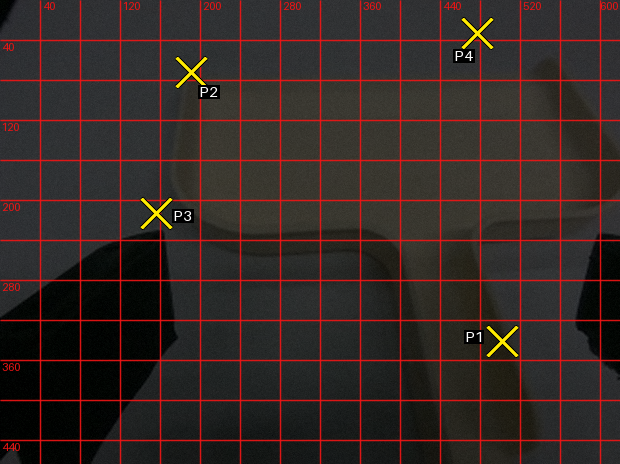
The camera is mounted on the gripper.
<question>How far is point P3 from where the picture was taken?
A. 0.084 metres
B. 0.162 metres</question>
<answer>B</answer>
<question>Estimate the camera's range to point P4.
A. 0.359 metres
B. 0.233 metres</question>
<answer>B</answer>
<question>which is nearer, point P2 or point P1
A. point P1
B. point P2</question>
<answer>A</answer>
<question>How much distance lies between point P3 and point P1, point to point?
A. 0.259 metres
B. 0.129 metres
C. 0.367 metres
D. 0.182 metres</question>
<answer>B</answer>
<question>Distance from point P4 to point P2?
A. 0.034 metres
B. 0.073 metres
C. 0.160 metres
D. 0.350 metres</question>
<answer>C</answer>
